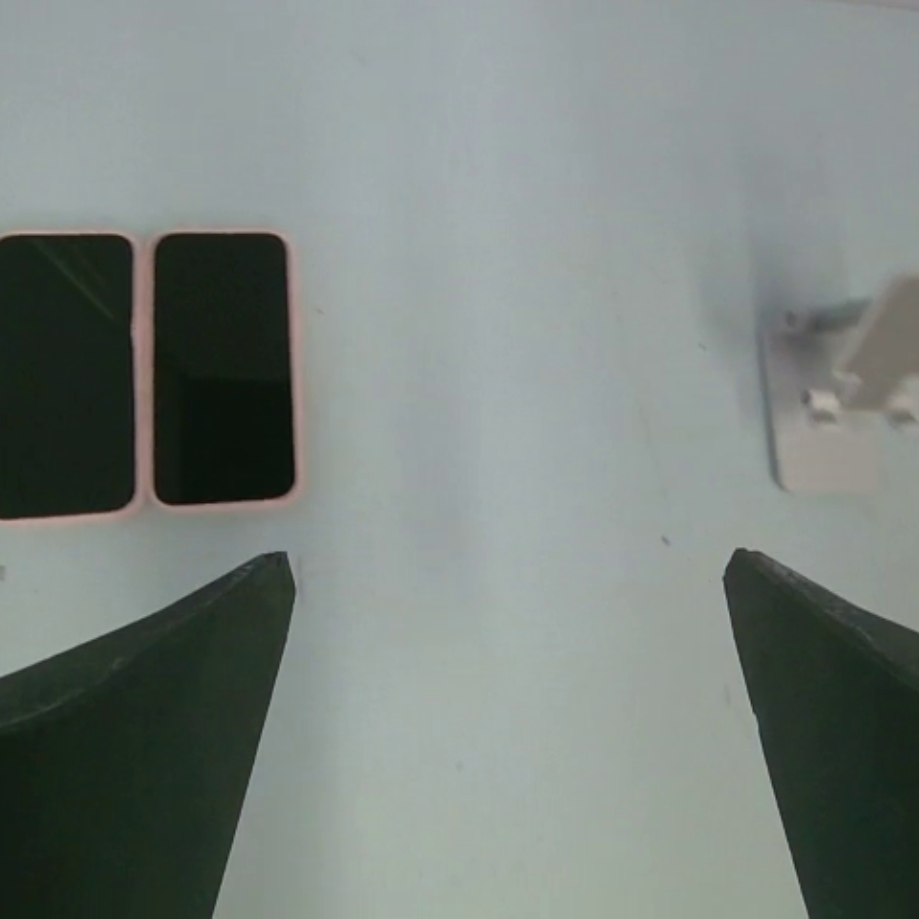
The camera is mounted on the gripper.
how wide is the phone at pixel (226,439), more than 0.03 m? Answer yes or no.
yes
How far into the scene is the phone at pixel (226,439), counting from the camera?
The phone at pixel (226,439) is at a depth of 0.372 m.
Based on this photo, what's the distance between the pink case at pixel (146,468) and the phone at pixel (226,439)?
As the crow flies, the pink case at pixel (146,468) to the phone at pixel (226,439) is 0.040 m.
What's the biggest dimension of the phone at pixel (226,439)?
Taking its longest dimension, the phone at pixel (226,439) measures about 0.144 m.
